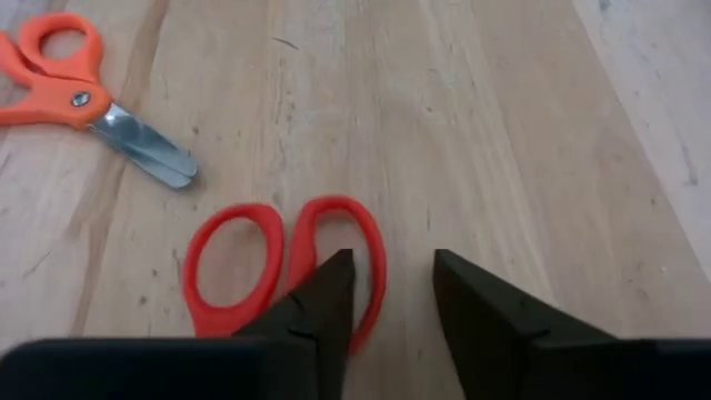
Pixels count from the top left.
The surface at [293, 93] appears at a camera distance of 0.132 m.
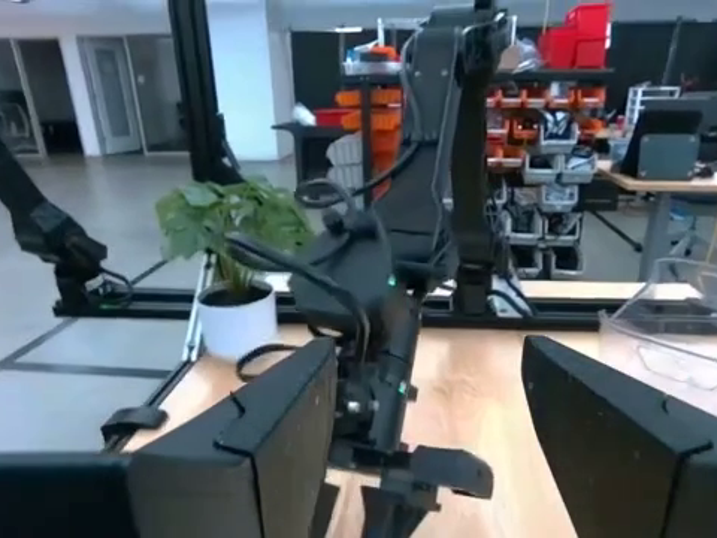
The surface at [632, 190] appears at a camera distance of 2.046 m.
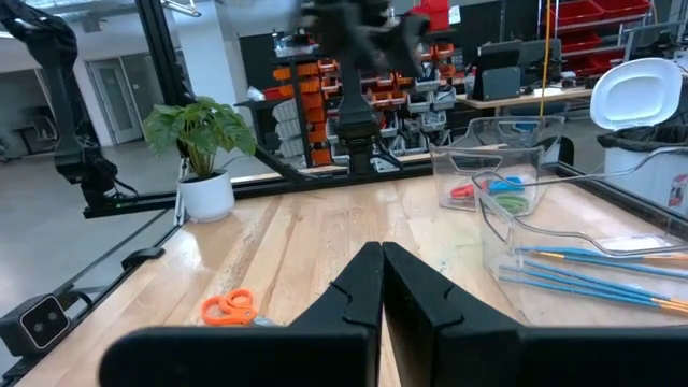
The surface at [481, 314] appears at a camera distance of 0.062 m.
